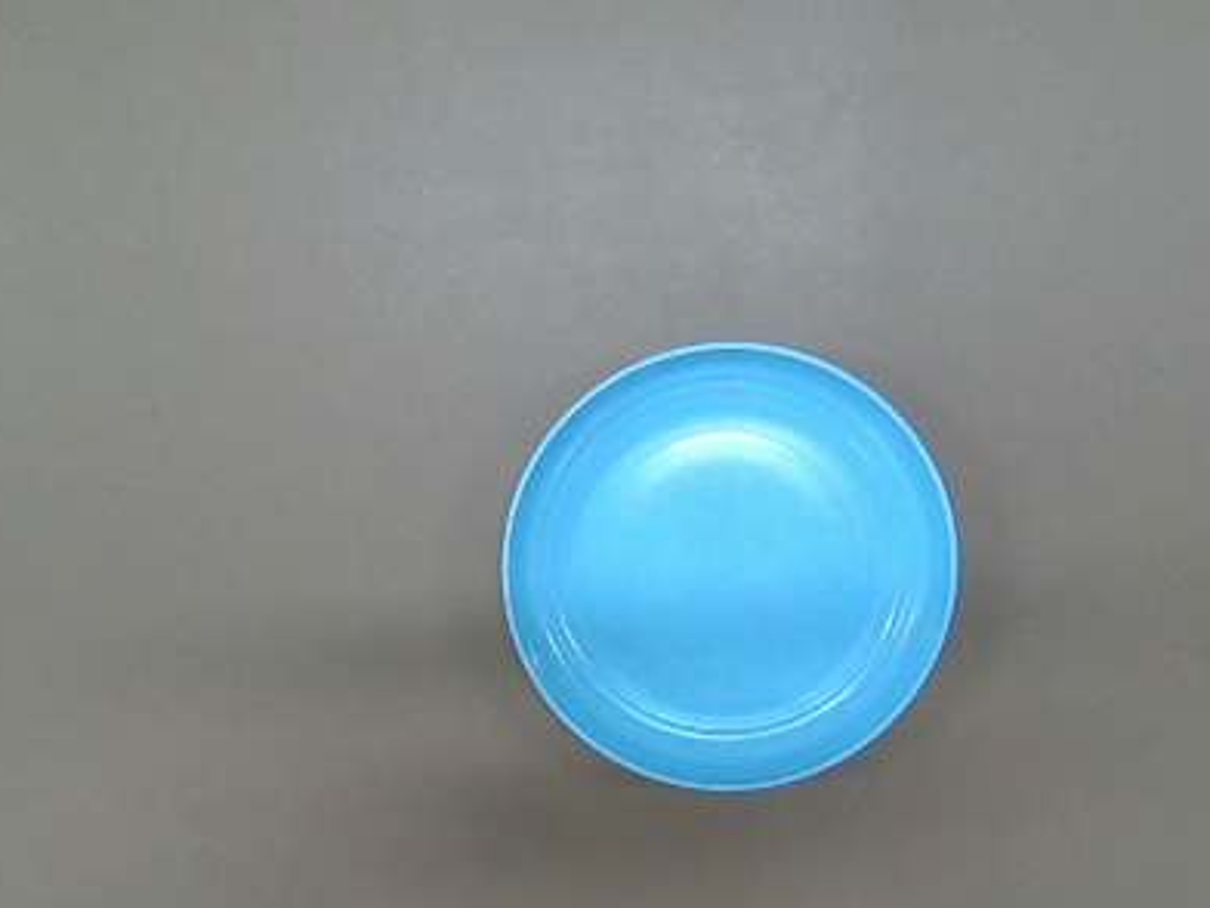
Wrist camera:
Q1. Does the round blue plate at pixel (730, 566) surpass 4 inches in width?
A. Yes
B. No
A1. A

